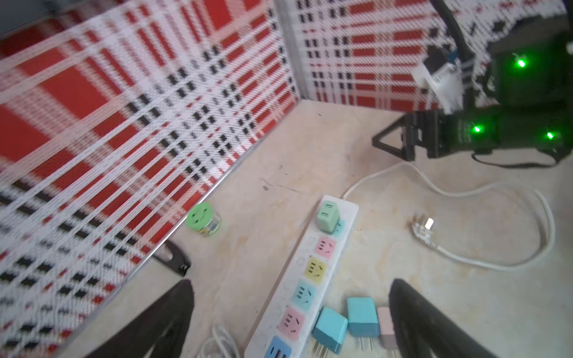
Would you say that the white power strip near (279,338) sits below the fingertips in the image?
Yep.

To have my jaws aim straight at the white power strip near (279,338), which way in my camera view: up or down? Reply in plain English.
It's down.

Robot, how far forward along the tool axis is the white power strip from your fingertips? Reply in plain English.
Approx. 10.9 centimeters.

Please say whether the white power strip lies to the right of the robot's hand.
Nope

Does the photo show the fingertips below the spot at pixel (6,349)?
Nope.

